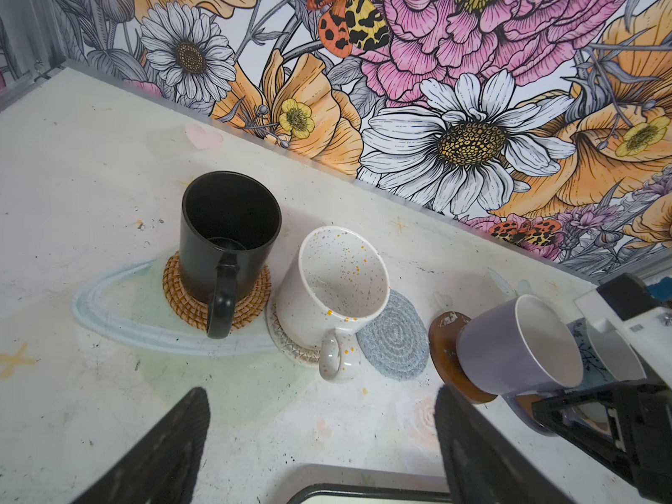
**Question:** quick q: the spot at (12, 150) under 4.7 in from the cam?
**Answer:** nope

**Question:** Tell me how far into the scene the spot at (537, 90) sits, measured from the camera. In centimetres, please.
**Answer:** 41.1 cm

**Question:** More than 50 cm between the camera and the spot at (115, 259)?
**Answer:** nope

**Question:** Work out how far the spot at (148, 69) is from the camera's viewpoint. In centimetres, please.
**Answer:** 40.5 cm

